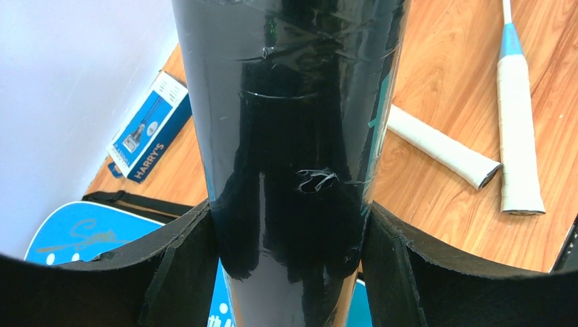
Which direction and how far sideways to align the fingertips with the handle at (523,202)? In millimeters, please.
right by 198 millimeters
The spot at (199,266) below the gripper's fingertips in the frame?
yes
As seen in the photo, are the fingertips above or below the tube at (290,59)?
below
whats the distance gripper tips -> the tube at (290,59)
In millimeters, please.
90 millimeters
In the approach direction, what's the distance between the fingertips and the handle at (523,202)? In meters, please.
0.053 meters
